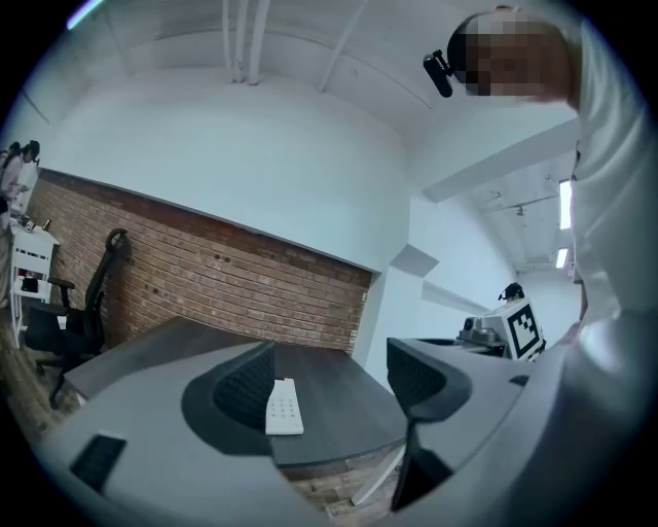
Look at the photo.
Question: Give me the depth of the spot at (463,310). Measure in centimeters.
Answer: 175.7 cm.

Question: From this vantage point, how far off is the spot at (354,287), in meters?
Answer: 1.194 m.

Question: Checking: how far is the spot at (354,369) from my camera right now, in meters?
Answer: 0.828 m.

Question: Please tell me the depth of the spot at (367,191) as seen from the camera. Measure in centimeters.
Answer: 114.6 cm.

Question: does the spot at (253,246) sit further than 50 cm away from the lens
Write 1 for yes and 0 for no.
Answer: 1

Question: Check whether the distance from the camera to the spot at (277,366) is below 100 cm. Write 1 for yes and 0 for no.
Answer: 1

